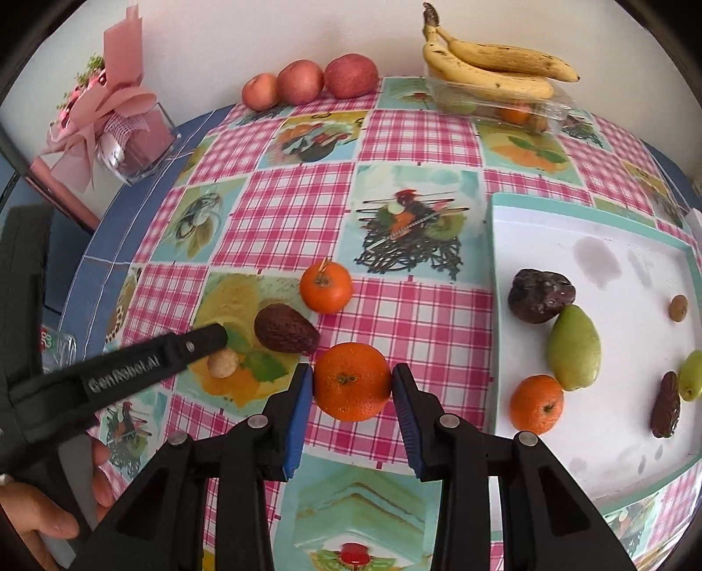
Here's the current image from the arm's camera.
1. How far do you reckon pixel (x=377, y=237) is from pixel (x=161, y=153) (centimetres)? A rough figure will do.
48 centimetres
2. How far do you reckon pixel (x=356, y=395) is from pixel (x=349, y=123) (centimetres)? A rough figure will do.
29 centimetres
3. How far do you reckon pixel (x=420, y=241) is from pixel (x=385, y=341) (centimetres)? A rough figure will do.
8 centimetres
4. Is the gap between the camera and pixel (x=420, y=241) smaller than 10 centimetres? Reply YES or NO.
NO
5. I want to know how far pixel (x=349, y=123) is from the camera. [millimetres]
267 millimetres
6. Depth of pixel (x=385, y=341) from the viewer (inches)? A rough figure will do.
7 inches
